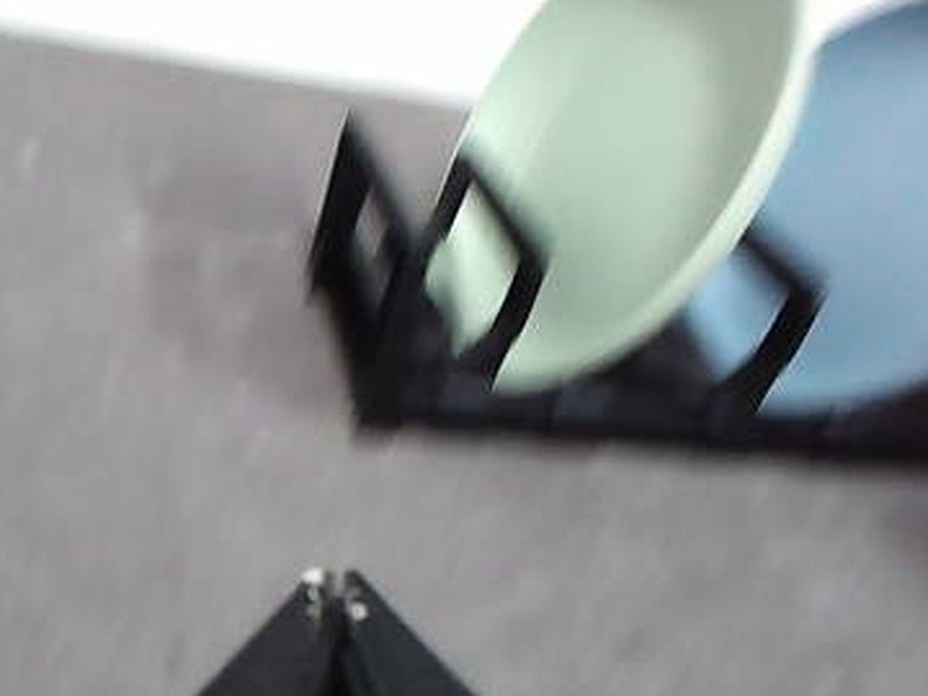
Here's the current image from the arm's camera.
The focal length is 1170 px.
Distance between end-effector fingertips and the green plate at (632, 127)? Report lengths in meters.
0.387 m
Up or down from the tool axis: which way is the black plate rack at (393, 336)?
down
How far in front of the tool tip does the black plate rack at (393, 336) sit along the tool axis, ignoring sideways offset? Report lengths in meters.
0.294 m
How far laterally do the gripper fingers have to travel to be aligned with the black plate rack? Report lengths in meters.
0.022 m to the right
